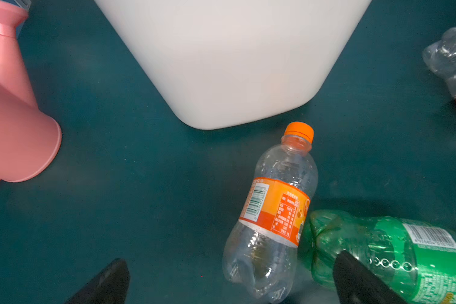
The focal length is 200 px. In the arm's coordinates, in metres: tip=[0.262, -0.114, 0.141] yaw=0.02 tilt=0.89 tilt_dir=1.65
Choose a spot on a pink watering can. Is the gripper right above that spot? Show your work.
Pink watering can: at (0, 138)
Where the gripper would land: (232, 258)
Offset right in the picture ≈ -0.242 m
Offset up in the picture ≈ 0.108 m
Picture right, in the arm's axes = (cos(yaw), sin(yaw)) = (cos(0.02), sin(0.02)) = (1.000, 0.020)
Picture up, in the arm's axes = (-sin(yaw), cos(yaw)) = (-0.020, 1.000)
Move = offset right × picture right + offset up × picture up = -0.242 × (1.000, 0.020) + 0.108 × (-0.020, 1.000) = (-0.244, 0.103) m
New position = tip + move = (0.262, -0.114) + (-0.244, 0.103) = (0.018, -0.011) m
Length of the move = √((-0.244)² + 0.103²) = 0.265 m
Lined up (within 0.02 m)? 0.265 ≥ 0.02, so no
